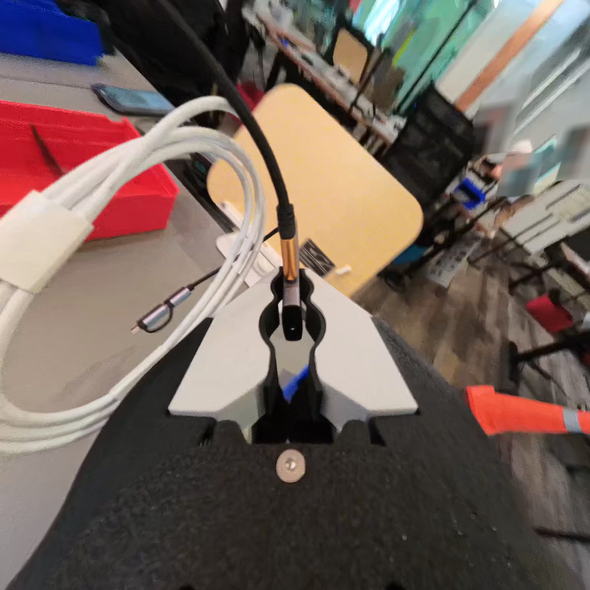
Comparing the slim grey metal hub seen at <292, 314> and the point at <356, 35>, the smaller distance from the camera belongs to the slim grey metal hub seen at <292, 314>.
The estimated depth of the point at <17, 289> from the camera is 6.1 cm.
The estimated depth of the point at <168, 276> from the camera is 46.2 cm.
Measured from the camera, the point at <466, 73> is 429.7 cm away.
